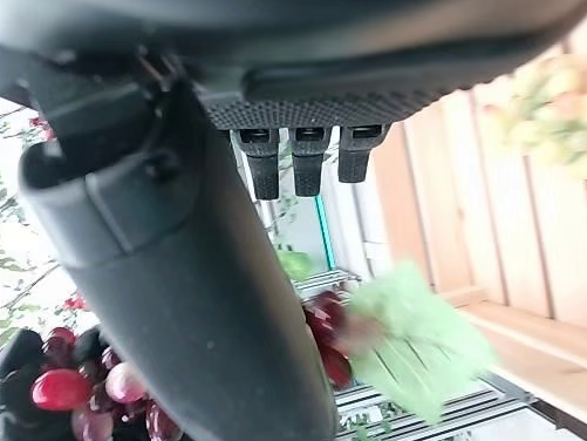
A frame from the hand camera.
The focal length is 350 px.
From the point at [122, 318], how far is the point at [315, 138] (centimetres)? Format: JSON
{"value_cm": 9.8}
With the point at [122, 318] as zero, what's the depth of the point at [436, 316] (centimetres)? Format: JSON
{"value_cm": 12.6}
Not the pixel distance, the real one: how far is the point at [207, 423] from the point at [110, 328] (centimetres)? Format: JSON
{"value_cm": 3.0}
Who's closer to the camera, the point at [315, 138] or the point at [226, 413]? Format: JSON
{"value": "point at [226, 413]"}
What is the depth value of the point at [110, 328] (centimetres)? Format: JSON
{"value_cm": 6.2}
